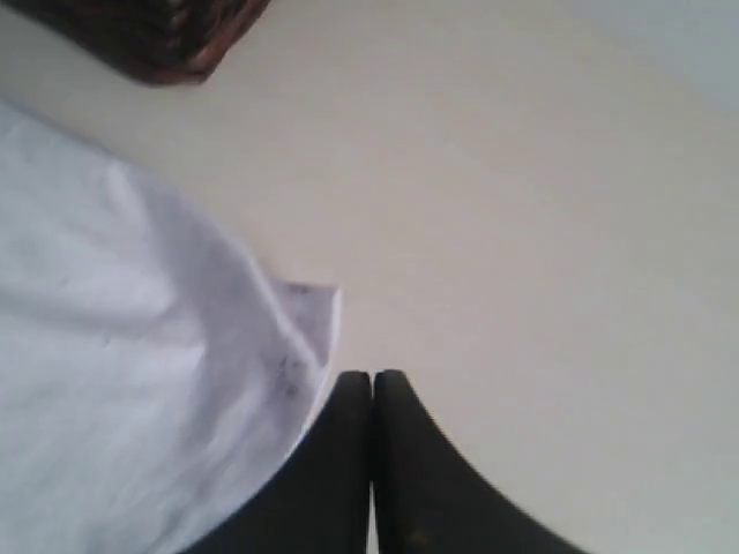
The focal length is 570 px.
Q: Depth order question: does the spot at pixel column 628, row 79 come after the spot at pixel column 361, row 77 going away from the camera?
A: yes
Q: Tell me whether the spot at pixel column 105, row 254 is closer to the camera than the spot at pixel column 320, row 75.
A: yes
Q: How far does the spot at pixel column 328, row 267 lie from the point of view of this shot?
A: 28.1cm
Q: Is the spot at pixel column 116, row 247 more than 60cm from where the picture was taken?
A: no
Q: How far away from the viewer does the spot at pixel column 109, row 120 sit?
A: 26.9cm
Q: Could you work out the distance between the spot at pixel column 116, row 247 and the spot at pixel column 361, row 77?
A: 16.7cm
